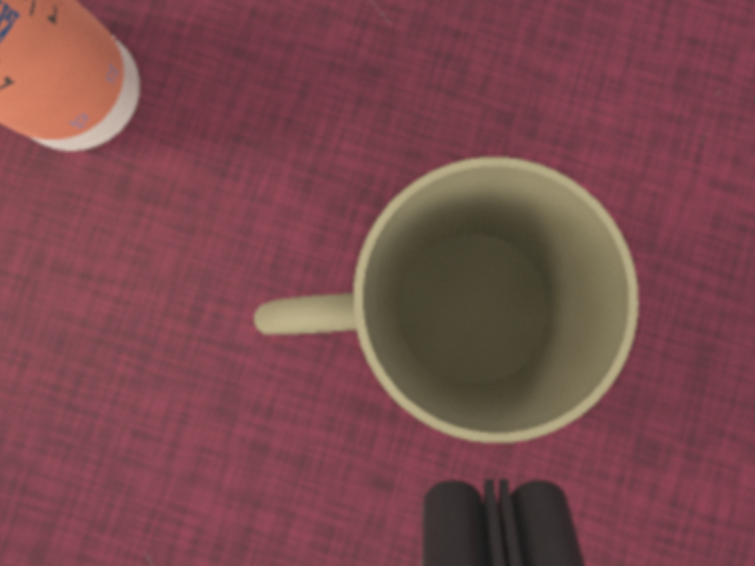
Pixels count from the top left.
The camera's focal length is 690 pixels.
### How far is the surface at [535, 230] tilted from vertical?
6 deg

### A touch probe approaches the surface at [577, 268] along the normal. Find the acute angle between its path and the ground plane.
4 deg

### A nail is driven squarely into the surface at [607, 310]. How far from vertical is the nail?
89 deg

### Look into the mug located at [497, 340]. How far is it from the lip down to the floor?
8.7 cm

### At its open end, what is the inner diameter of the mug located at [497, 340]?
7.3 cm

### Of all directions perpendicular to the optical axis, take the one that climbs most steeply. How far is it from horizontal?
6 deg

